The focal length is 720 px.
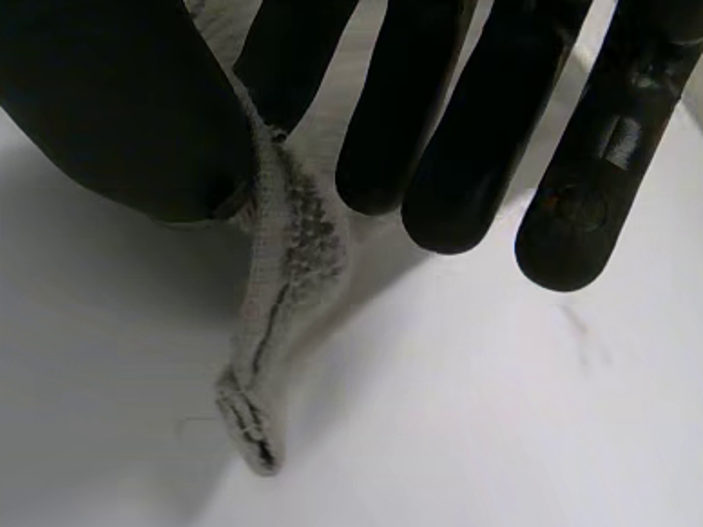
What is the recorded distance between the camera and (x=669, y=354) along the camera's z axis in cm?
36.1

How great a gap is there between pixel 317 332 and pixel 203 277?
0.039 meters

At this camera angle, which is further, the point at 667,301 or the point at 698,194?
the point at 698,194

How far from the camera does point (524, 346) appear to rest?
27.7cm

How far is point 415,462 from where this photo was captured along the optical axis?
216 millimetres

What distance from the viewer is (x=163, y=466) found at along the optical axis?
16.4cm

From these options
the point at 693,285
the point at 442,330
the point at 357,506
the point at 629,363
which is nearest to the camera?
the point at 357,506

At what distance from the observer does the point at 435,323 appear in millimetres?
249

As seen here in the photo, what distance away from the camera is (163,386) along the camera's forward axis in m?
0.173

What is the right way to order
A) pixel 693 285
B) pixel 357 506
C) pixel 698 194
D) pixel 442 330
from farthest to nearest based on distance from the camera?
pixel 698 194, pixel 693 285, pixel 442 330, pixel 357 506

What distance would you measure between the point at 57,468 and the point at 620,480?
0.724ft

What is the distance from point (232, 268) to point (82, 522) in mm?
78

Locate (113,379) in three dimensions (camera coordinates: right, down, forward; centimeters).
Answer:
(-5.5, 2.7, 16.4)

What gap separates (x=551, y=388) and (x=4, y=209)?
0.670 feet

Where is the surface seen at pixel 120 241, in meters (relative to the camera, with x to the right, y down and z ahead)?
(-0.058, -0.005, 0.180)

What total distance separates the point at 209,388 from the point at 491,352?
120mm

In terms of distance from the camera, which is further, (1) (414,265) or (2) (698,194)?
(2) (698,194)

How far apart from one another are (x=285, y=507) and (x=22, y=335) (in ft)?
0.250

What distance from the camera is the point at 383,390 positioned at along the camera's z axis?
0.219m

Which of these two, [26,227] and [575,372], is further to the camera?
[575,372]

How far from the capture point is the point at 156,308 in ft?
0.587

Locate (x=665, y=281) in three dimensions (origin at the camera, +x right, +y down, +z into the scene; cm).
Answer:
(17.6, 1.0, 40.0)

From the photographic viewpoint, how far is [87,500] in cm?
15.0
